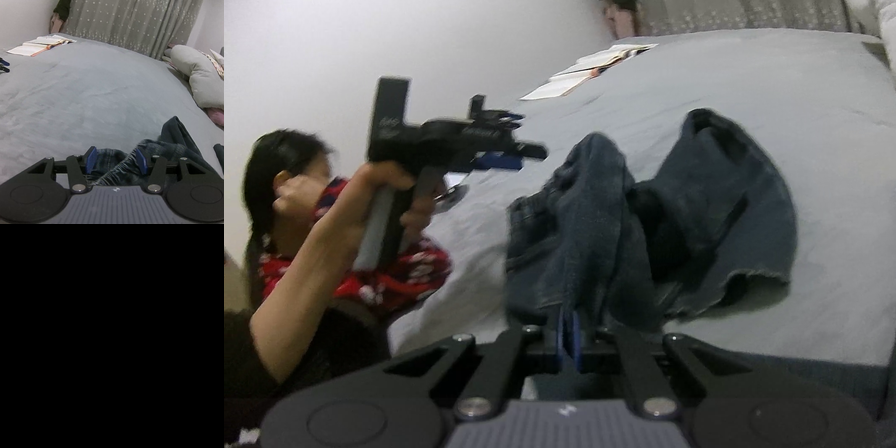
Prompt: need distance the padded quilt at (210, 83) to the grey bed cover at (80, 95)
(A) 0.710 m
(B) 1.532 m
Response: A

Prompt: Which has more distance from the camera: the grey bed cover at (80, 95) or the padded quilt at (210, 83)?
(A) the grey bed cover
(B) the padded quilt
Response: B

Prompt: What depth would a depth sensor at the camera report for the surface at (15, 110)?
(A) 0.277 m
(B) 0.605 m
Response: A

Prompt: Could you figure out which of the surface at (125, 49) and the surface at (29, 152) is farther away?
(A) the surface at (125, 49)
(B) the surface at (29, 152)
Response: A

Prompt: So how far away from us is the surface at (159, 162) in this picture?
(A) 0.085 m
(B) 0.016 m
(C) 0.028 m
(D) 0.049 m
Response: A

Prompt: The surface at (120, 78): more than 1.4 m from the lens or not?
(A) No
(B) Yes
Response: A

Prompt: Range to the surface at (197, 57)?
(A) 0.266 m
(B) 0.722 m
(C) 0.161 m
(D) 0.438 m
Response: B

